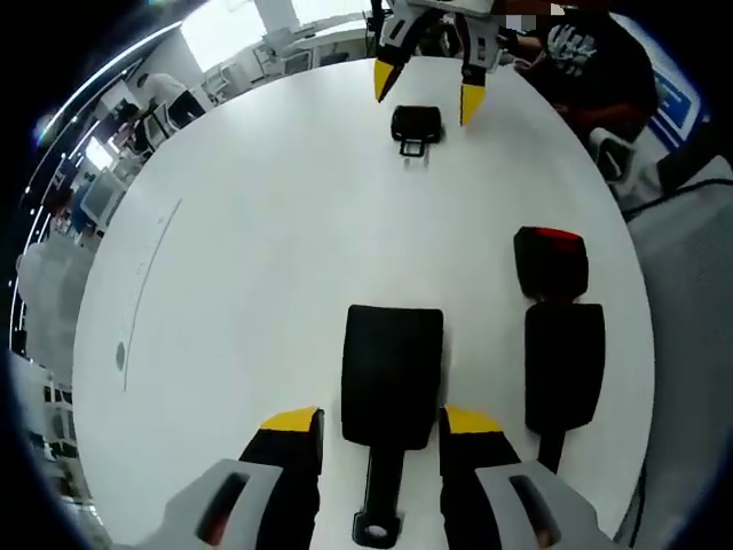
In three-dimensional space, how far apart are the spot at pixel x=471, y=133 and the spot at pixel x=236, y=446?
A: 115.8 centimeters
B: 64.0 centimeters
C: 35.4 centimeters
C
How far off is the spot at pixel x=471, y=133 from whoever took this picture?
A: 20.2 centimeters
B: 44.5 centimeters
A
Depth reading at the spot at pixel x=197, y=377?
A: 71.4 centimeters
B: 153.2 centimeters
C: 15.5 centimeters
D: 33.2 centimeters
C
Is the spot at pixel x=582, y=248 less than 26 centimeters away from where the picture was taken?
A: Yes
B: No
A
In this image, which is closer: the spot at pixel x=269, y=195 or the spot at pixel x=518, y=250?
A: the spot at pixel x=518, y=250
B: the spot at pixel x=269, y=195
A
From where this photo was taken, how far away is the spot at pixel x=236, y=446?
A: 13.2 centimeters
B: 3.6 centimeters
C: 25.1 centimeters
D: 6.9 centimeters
A
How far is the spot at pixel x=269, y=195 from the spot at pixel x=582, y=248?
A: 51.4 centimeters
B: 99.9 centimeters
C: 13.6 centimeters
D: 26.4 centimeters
D
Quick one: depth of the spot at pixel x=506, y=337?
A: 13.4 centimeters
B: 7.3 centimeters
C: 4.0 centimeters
A
